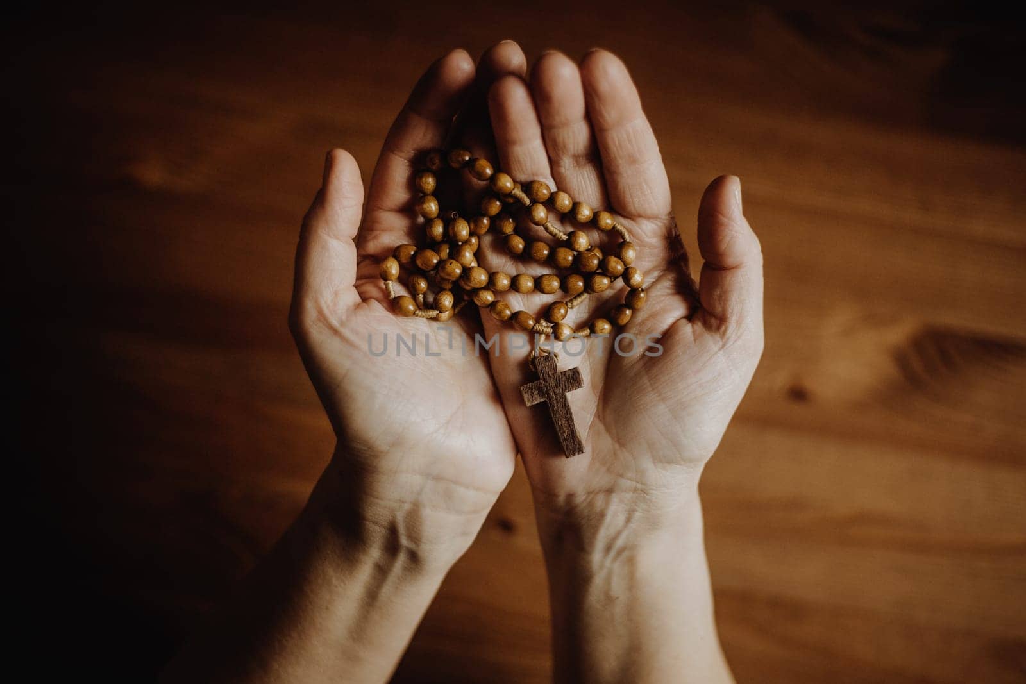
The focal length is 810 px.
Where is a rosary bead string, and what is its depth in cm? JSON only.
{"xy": [485, 285], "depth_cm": 29.9}
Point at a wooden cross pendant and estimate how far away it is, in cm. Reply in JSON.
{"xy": [556, 399], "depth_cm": 28.8}
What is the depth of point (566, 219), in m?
0.304
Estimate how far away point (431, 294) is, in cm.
29.9
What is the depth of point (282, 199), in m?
0.398
